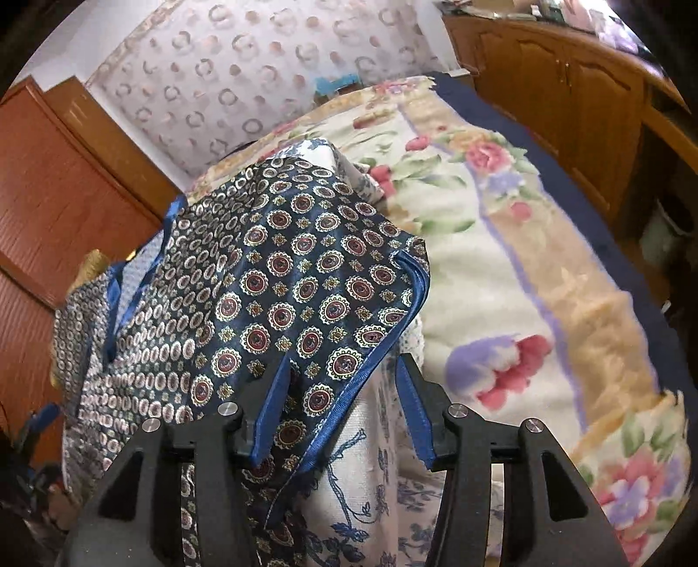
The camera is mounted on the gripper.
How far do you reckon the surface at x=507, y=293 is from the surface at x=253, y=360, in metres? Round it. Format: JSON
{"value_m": 0.37}
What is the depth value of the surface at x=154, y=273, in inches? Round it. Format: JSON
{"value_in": 11}
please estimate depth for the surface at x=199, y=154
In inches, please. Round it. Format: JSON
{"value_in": 71}
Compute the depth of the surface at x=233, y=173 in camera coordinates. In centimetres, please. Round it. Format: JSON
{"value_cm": 113}
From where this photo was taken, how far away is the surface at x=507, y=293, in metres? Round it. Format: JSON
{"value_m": 0.35}
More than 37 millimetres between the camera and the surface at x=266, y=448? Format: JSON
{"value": true}
